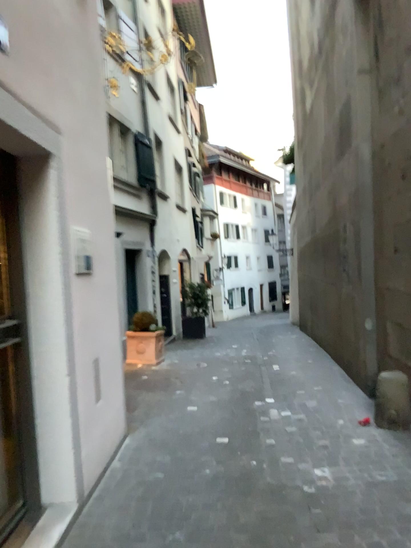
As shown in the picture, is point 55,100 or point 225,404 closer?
point 55,100

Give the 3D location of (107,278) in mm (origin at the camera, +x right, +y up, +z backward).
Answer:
(-798, -84, -3734)

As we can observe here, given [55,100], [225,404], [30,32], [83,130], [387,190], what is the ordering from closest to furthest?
[30,32] < [55,100] < [83,130] < [387,190] < [225,404]

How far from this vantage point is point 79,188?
305cm

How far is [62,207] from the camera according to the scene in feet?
8.86

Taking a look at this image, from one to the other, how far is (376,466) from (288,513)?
928 millimetres

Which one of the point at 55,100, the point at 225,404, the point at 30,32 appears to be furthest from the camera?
the point at 225,404

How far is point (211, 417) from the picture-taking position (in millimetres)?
4469

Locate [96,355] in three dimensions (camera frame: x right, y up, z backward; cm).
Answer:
(-80, -64, -335)

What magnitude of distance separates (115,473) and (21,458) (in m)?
0.81

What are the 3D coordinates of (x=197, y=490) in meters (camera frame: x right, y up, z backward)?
(-0.05, -1.42, -2.93)

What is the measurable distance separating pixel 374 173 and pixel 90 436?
377 centimetres

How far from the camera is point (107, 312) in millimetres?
3693

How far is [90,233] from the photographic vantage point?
3234mm

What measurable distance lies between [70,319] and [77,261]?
39cm

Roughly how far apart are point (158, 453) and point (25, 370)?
1426mm

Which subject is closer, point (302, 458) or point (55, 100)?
point (55, 100)

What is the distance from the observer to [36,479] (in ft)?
8.66

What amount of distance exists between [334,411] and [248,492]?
1903 mm

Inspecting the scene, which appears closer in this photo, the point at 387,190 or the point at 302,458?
the point at 302,458

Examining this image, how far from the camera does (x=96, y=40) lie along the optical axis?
12.9 ft

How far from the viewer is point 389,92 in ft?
14.1

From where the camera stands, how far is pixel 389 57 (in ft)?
14.1
